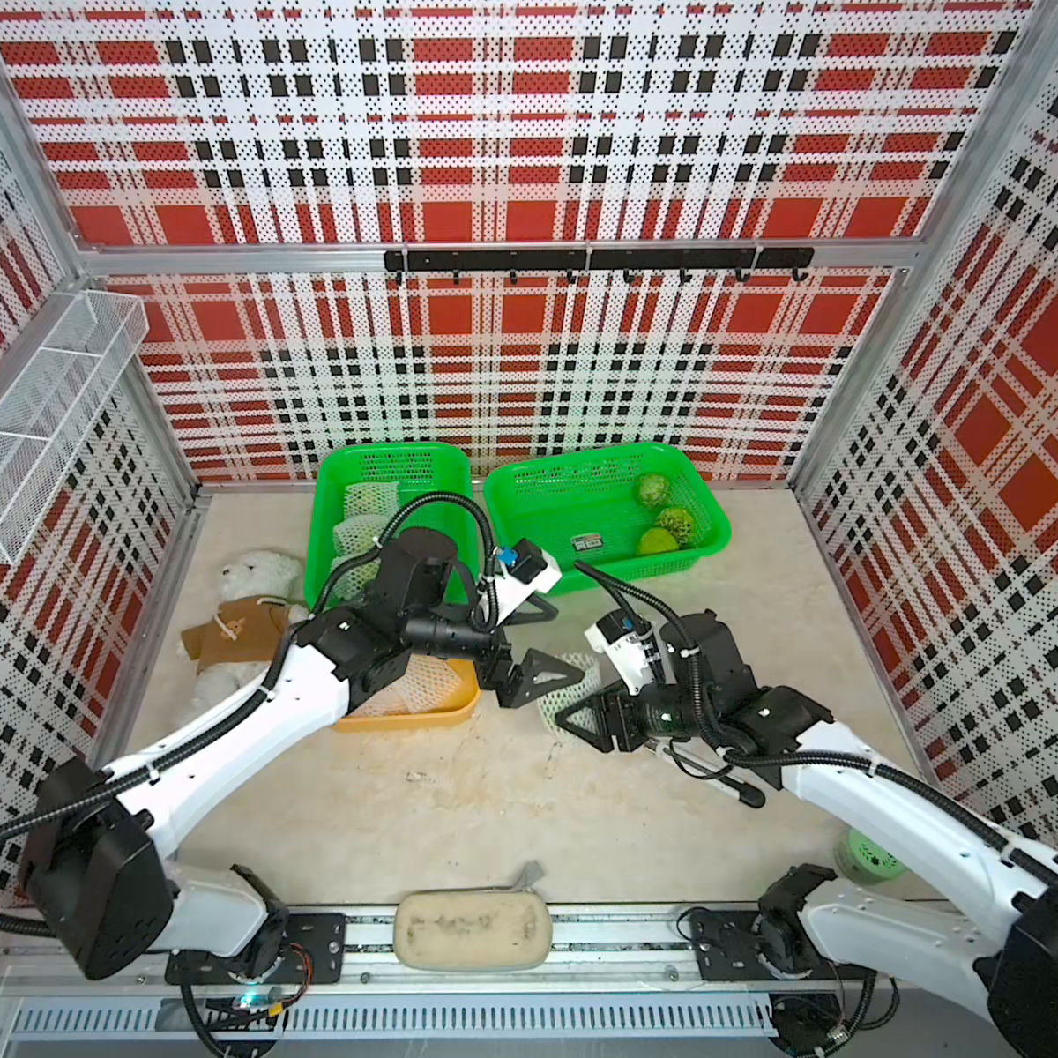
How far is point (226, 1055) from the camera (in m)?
0.686
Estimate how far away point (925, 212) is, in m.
0.888
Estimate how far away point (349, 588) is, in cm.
61.5
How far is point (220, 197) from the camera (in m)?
0.863
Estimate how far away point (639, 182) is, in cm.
85.6
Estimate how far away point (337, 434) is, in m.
1.209
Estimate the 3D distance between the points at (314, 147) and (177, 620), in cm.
72.1
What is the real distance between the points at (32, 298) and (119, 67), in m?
0.301
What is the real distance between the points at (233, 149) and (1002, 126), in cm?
94.4
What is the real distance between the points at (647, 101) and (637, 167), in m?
0.073
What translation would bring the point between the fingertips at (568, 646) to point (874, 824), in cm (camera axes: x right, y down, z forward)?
20.7, 10.8, -19.1
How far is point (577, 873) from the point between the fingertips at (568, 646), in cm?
32.2
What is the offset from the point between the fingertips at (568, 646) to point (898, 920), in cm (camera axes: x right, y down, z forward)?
26.0, 21.2, -14.0
